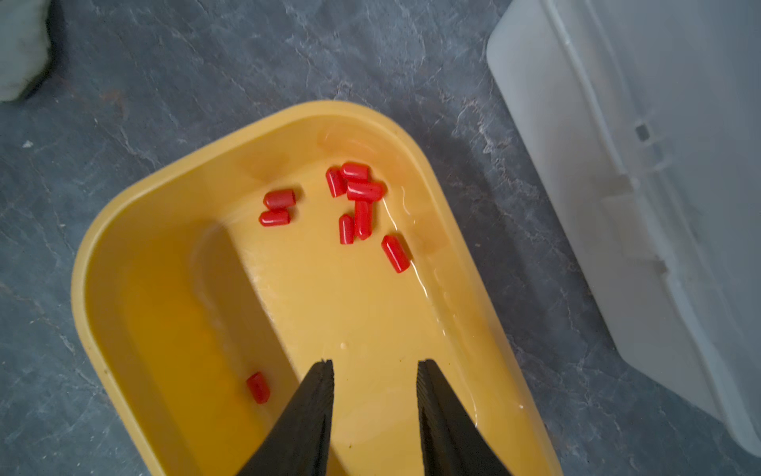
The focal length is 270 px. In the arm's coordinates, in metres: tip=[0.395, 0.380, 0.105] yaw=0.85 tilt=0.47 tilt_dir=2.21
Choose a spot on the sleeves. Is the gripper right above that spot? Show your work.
Sleeves: at (358, 194)
Where the gripper would land: (363, 308)
Error right in the picture ≈ -0.004 m
Error up in the picture ≈ 0.071 m
Picture right, in the arm's axes = (cos(yaw), sin(yaw)) = (cos(0.85), sin(0.85)) = (0.660, 0.751)
Picture up, in the arm's axes = (-sin(yaw), cos(yaw)) = (-0.751, 0.660)
Move = error right · picture right + error up · picture up = -0.004 · (0.660, 0.751) + 0.071 · (-0.751, 0.660) = (-0.056, 0.044) m
Goal = tip + move = (0.395, 0.380) + (-0.056, 0.044) = (0.339, 0.424) m
Length of the move = √((-0.056)² + 0.044²) = 0.071 m
Lined up (within 0.02 m)? 0.071 ≥ 0.02, so no
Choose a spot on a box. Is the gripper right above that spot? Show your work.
Box: at (94, 263)
Where the gripper would land: (363, 308)
Error right in the picture ≈ -0.115 m
Error up in the picture ≈ 0.036 m
Picture right, in the arm's axes = (cos(yaw), sin(yaw)) = (cos(0.85), sin(0.85)) = (0.660, 0.751)
Picture up, in the arm's axes = (-sin(yaw), cos(yaw)) = (-0.751, 0.660)
Move = error right · picture right + error up · picture up = -0.115 · (0.660, 0.751) + 0.036 · (-0.751, 0.660) = (-0.103, -0.063) m
Goal = tip + move = (0.395, 0.380) + (-0.103, -0.063) = (0.292, 0.317) m
Length of the move = √((-0.103)² + (-0.063)²) = 0.121 m
Lined up (within 0.02 m)? 0.121 ≥ 0.02, so no
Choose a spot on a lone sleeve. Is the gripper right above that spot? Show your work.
Lone sleeve: at (258, 388)
Where the gripper would land: (363, 308)
Error right in the picture ≈ -0.068 m
Error up in the picture ≈ -0.047 m
Picture right, in the arm's axes = (cos(yaw), sin(yaw)) = (cos(0.85), sin(0.85)) = (0.660, 0.751)
Picture up, in the arm's axes = (-sin(yaw), cos(yaw)) = (-0.751, 0.660)
Move = error right · picture right + error up · picture up = -0.068 · (0.660, 0.751) + (-0.047) · (-0.751, 0.660) = (-0.010, -0.082) m
Goal = tip + move = (0.395, 0.380) + (-0.010, -0.082) = (0.385, 0.298) m
Length of the move = √((-0.010)² + (-0.082)²) = 0.083 m
Lined up (within 0.02 m)? 0.083 ≥ 0.02, so no
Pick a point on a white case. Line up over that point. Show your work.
White case: at (658, 164)
Where the gripper would land: (363, 308)
Error right in the picture ≈ 0.123 m
Error up in the picture ≈ 0.077 m
Picture right, in the arm's axes = (cos(yaw), sin(yaw)) = (cos(0.85), sin(0.85)) = (0.660, 0.751)
Picture up, in the arm's axes = (-sin(yaw), cos(yaw)) = (-0.751, 0.660)
Move = error right · picture right + error up · picture up = 0.123 · (0.660, 0.751) + 0.077 · (-0.751, 0.660) = (0.023, 0.143) m
Goal = tip + move = (0.395, 0.380) + (0.023, 0.143) = (0.418, 0.523) m
Length of the move = √(0.023² + 0.143²) = 0.145 m
Lined up already (within 0.02 m)? 0.145 ≥ 0.02, so no
